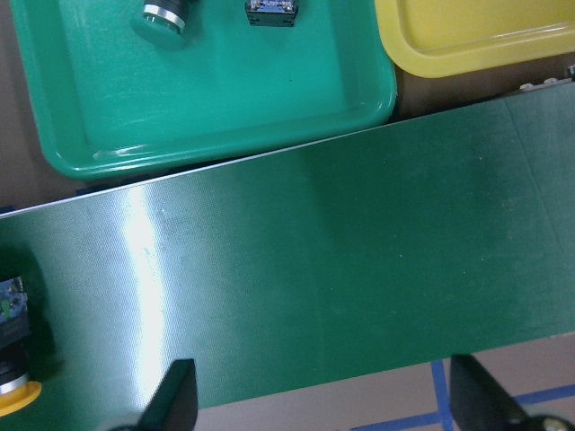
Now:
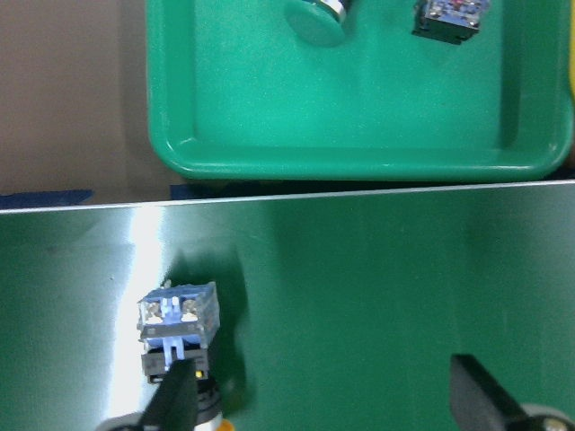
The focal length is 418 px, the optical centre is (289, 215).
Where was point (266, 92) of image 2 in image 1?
[139, 97]
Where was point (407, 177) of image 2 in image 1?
[263, 148]
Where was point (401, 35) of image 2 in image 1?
[242, 27]
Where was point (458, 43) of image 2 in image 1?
[291, 25]
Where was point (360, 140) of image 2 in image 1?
[227, 123]
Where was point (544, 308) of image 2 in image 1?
[372, 235]
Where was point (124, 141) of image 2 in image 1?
[32, 160]
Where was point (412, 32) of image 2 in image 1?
[250, 24]
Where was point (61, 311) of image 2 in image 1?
out of view
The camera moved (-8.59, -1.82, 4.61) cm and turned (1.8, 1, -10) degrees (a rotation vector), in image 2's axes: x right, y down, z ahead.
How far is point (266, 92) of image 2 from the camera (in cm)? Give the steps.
Match in image 1: (139, 97)
Lens distortion: small
Corrected for the turn = (139, 97) rotated by (-1.8, -1, 10) degrees = (154, 86)
Shift in x = 154 - 266 = -112 px
Pixels from centre = 154 - 289 = -135 px
Depth = (focal length * move right - pixels from centre * move ahead) / shift = (418 * (-8.59) - (-135) * 4.61) / (-112) = (-3590.62 - (-622.35)) / (-112) = -2968.27 / (-112) = 26.5 cm
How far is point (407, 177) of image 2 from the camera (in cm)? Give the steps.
Match in image 1: (263, 148)
Lens distortion: small
Corrected for the turn = (263, 148) rotated by (-1.8, -1, 10) degrees = (267, 157)
Shift in x = 267 - 407 = -140 px
Pixels from centre = 267 - 289 = -22 px
Depth = (focal length * move right - pixels from centre * move ahead) / shift = (418 * (-8.59) - (-22) * 4.61) / (-140) = (-3590.62 - (-101.42)) / (-140) = -3489.2 / (-140) = 24.9 cm
